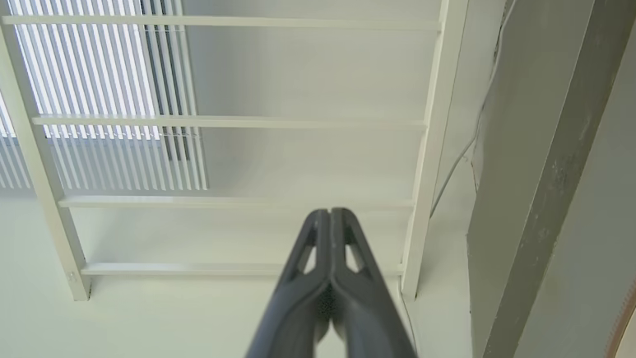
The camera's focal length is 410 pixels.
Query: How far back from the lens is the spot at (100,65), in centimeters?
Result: Approximately 86.9 cm.
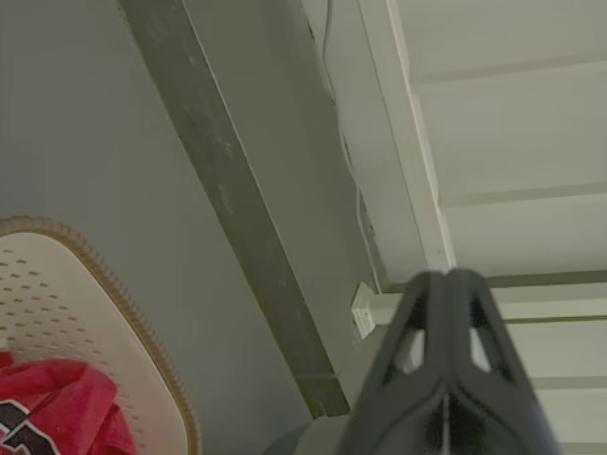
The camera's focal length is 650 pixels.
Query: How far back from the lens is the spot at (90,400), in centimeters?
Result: Approximately 50.0 cm.
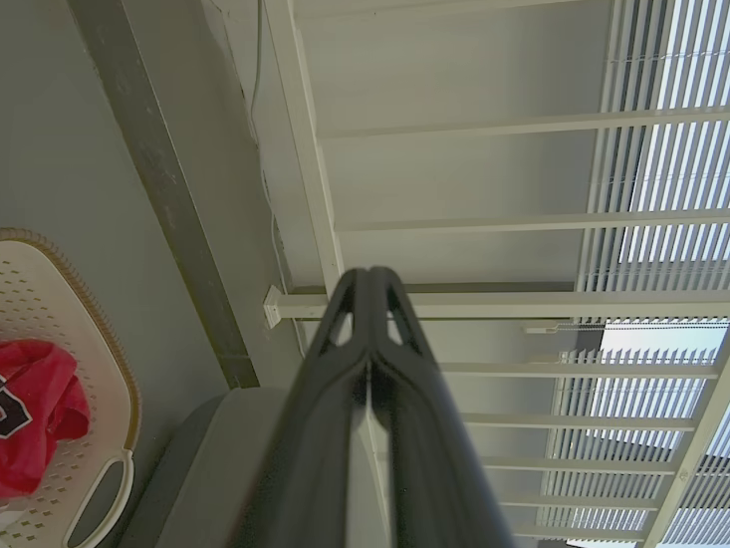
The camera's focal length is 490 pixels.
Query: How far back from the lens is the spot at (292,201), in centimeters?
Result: Approximately 116.9 cm.
